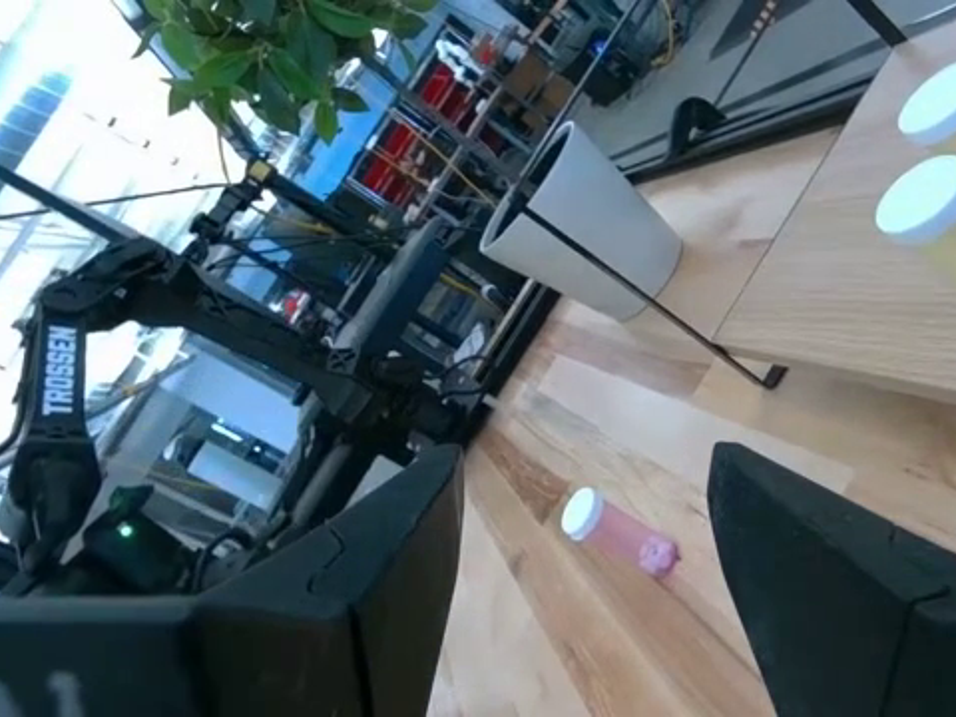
Input: If the gripper visits the round white cap at <929, 200> and then comes home, is the homeward part of the trip rightward as seen from the wrist camera?
Output: no
Input: Would pulling the round white cap at <929, 200> to the left bring it closer to the centre of the photo?
Output: yes
Input: Using top-left origin pixel coordinates, which of the round white cap at <929, 200> or the pink bottle at <596, 524> has the minimum vertical coordinate?
Output: the round white cap
